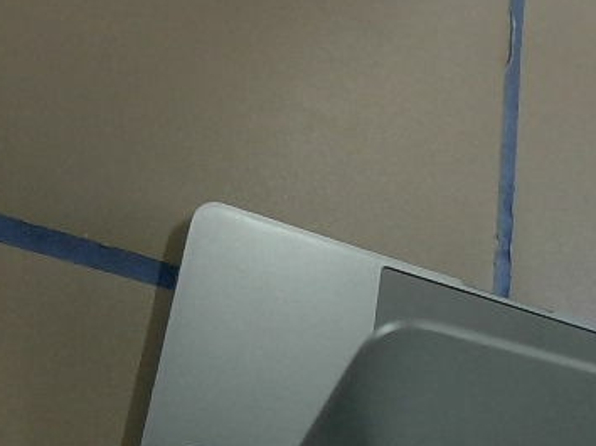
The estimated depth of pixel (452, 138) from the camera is 15 in.
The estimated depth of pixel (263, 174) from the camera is 13 in.
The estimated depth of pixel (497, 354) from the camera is 7 in.
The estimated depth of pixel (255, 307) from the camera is 12 in.
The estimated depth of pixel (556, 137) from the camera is 16 in.
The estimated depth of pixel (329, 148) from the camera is 14 in.
